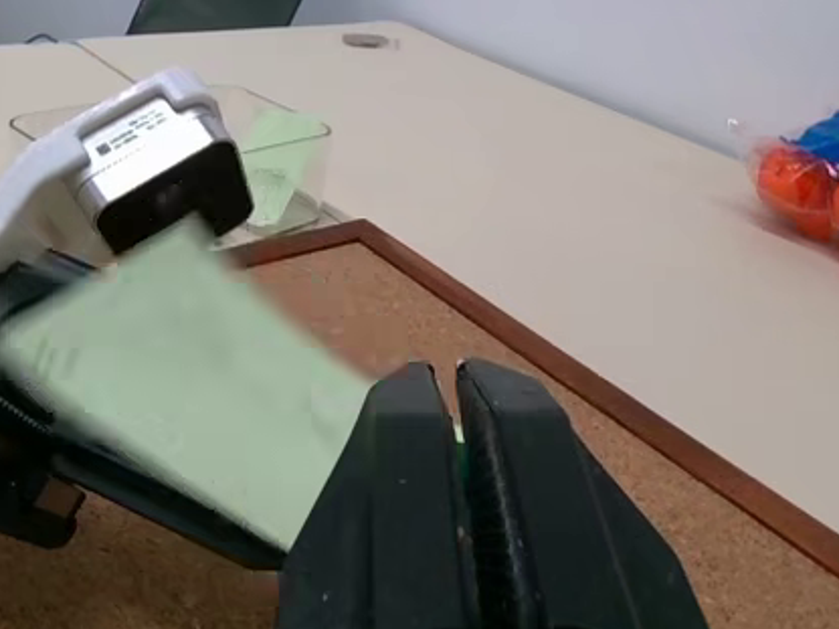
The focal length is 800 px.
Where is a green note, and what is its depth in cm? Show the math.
Position in the image: (162, 354)
Edge pixels: (133, 457), (247, 283)
Apparent span = sqrt((247 - 133)**2 + (457 - 283)**2) = 208 px
True span ~ 4.4 cm
Depth = focal length * true span / apparent span = 800 * 4.4 / 208 = 16.9 cm
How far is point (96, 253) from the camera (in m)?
0.197
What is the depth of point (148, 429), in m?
0.152
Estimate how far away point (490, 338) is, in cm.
35.4
